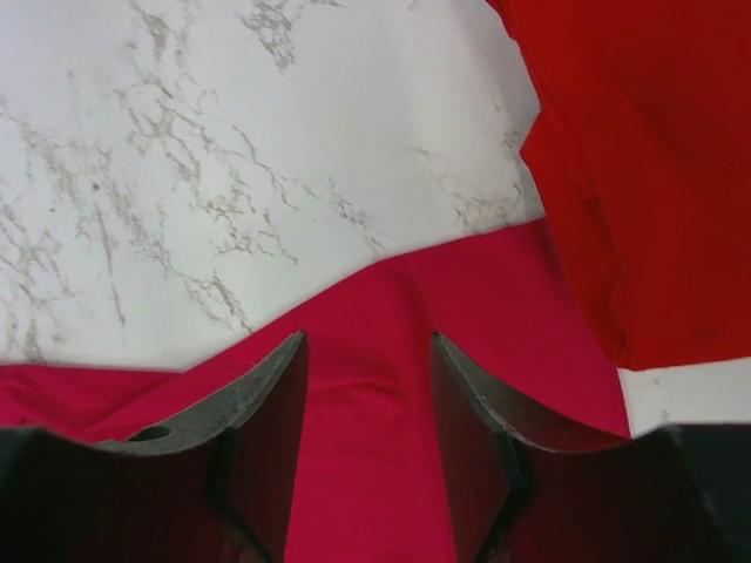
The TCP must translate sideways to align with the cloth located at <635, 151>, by 9.9 centimeters to the right.
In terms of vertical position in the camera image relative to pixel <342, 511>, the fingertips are further up.
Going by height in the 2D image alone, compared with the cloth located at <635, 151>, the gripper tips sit lower.
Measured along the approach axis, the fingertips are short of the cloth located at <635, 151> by 6.4 centimeters.
